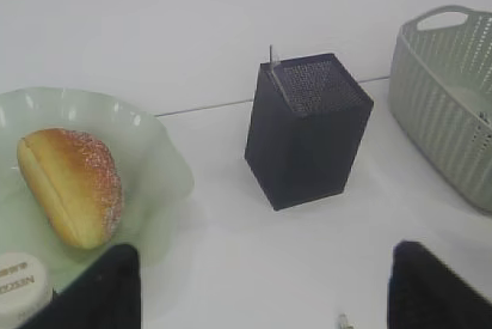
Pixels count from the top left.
| the black pen holder depth (from camera) | 447 millimetres. |
| width of the black pen holder in scene | 94 millimetres. |
